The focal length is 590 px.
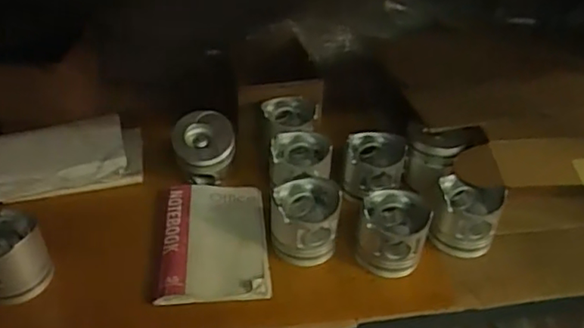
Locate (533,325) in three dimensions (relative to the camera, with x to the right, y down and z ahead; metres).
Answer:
(0.395, 0.264, 0.965)

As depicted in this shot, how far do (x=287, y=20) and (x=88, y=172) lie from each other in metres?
0.44

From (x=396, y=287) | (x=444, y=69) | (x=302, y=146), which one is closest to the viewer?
(x=396, y=287)

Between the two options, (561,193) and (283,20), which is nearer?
(561,193)

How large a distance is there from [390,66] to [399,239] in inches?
15.81

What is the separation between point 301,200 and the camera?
0.80 meters

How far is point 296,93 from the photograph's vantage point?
3.110 feet

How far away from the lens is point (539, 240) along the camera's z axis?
83.7 cm

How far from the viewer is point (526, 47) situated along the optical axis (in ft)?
4.11

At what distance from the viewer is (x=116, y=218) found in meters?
0.88

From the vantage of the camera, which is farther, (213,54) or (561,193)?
(213,54)

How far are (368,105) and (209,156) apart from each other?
14.98 inches

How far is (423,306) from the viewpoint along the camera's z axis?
746mm

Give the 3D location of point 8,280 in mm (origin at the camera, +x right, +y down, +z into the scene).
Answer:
(-336, 138, 701)

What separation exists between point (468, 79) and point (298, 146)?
1.113 ft

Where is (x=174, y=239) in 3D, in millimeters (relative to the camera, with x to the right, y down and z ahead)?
(-156, 101, 786)

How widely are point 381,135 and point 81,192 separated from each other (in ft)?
1.49

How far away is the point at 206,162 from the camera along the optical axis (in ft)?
2.77

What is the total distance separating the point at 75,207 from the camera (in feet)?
2.85

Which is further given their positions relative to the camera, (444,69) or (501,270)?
(444,69)

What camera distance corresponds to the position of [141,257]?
88.9 cm

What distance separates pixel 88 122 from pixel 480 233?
24.91 inches

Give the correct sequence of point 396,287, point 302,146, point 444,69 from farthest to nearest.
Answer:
1. point 444,69
2. point 302,146
3. point 396,287
